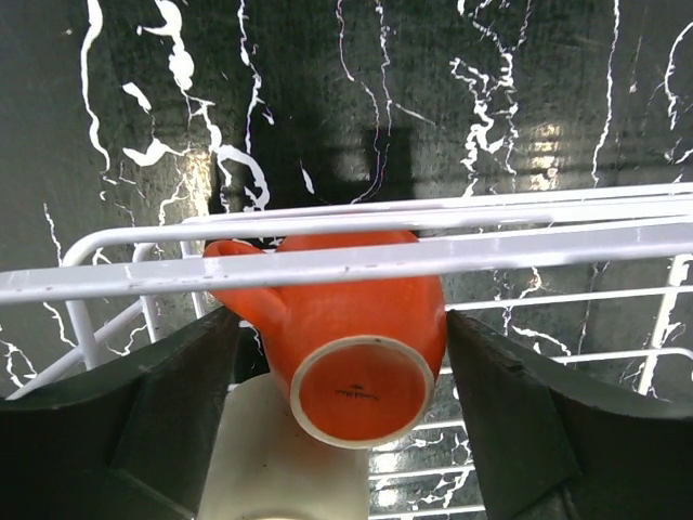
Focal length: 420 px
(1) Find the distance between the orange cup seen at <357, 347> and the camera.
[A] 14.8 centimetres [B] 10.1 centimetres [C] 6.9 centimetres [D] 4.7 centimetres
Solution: B
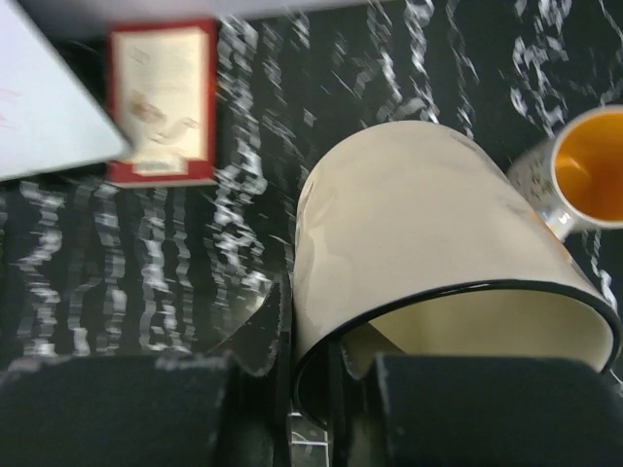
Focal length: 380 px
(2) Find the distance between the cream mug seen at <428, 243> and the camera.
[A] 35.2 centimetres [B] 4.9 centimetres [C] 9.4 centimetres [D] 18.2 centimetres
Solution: C
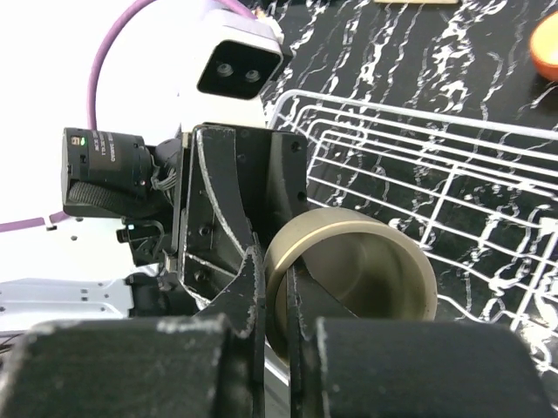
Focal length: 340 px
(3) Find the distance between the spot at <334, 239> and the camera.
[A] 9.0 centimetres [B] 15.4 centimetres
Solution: B
